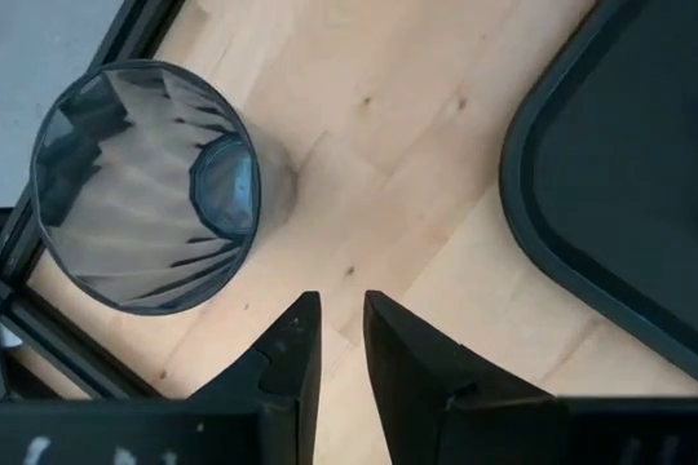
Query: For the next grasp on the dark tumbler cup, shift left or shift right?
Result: left
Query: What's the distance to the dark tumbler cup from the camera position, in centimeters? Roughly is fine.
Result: 26 cm
